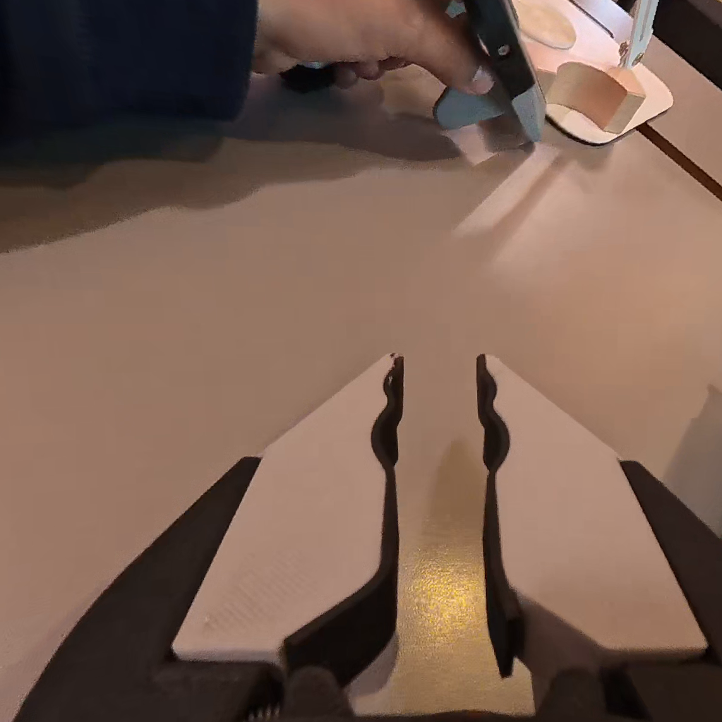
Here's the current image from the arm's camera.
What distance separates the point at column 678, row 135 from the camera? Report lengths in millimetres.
394

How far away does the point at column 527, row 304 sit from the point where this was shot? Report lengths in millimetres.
256

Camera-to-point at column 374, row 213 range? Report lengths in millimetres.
266

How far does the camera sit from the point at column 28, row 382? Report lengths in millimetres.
187

